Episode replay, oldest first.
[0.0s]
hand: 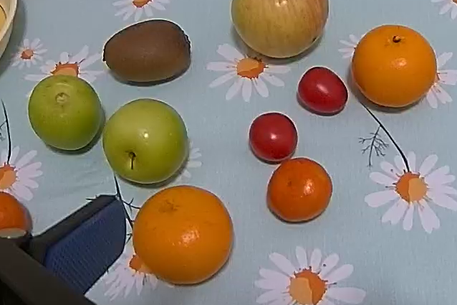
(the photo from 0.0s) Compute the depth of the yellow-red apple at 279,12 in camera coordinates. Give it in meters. 0.370
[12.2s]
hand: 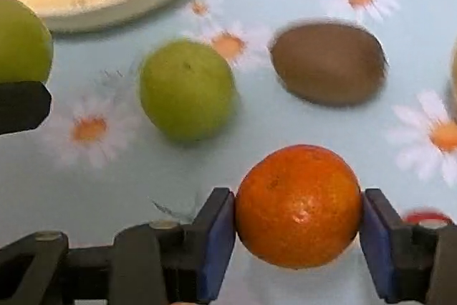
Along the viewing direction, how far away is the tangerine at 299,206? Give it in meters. 0.127
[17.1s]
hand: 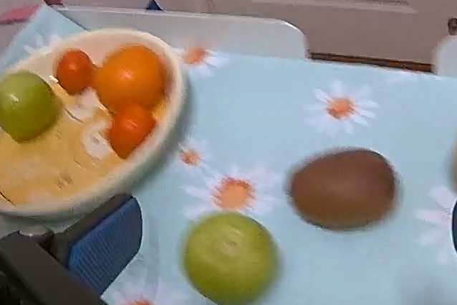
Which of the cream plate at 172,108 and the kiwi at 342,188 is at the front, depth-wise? kiwi
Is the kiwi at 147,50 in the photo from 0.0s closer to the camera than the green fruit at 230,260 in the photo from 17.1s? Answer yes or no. no
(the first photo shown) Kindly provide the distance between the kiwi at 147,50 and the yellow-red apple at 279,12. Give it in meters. 0.100
